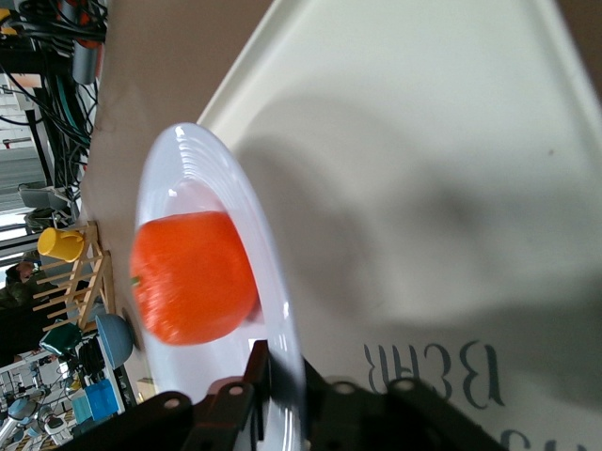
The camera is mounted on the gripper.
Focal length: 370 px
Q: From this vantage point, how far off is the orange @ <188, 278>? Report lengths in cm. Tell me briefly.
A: The orange @ <188, 278> sits 16.6 cm from the camera.
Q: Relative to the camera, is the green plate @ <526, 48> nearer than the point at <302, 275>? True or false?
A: The camera can't see the green plate from here.
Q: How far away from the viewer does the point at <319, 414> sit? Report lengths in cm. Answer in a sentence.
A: The point at <319, 414> has a depth from the camera of 10.0 cm.
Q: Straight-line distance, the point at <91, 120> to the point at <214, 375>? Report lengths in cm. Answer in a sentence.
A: The direct distance between the point at <91, 120> and the point at <214, 375> works out to 59.5 cm.
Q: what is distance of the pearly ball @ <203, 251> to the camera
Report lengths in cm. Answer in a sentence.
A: I can't tell, because I don't see any pearly ball.
